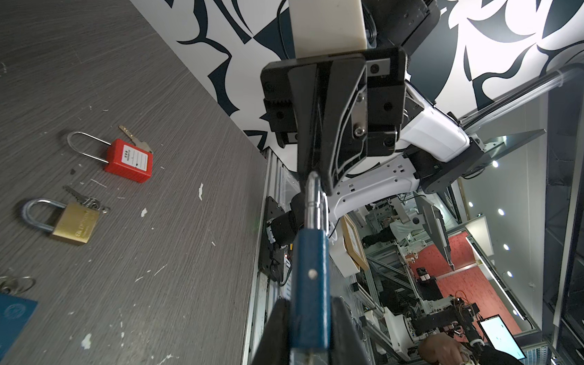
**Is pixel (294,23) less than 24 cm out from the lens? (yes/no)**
Yes

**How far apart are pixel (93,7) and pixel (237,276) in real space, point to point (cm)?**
48.1 cm

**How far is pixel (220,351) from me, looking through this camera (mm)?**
322 mm

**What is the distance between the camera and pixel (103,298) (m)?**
0.245 m

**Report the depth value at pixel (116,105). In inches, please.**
14.0 in

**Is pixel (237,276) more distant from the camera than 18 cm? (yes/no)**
Yes

